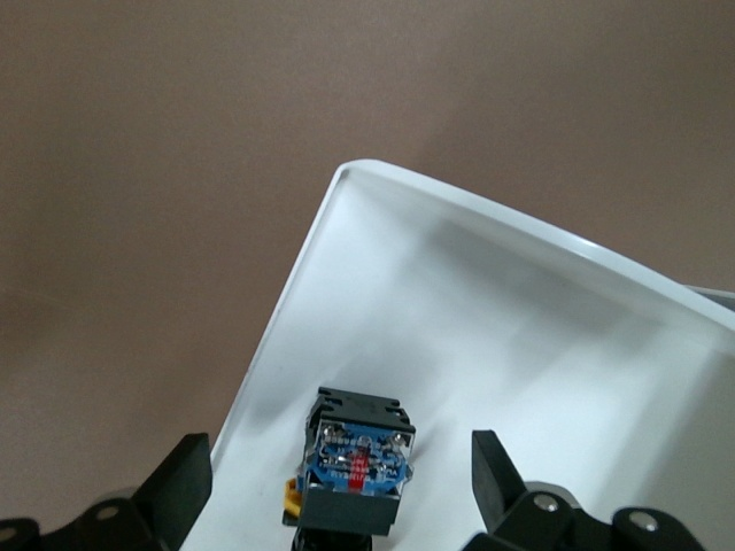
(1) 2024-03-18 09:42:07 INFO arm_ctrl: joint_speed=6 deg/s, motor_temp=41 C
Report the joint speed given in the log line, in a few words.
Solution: 6 deg/s
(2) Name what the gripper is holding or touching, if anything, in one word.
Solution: Nothing
(3) From where the camera is, is pixel <230, 248> the more distant one compared to the point at <358, 458>? (yes/no)
Solution: Yes
(4) What depth would a depth sensor at the camera report for pixel <175, 216>? Report lengths in mm.
Solution: 292 millimetres
(5) Say how far pixel <234, 381> is from pixel <230, 248>. Report lengths in mm.
Solution: 95 millimetres
(6) Tell me the distance between the point at <358, 458> and pixel <648, 212>. Report lengths in mm.
Solution: 310 millimetres
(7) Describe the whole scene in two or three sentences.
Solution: A white, smooth-sided container sits on a plain brown surface. Inside it is a small black component with a clear window showing blue and red parts, and a bit of yellow on its side. Two black gripper fingers reach in from the bottom corners of the view.
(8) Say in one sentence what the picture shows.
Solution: The picture shows a robot gripper's view of a small electrical-looking part in a white tray on a brown surface.
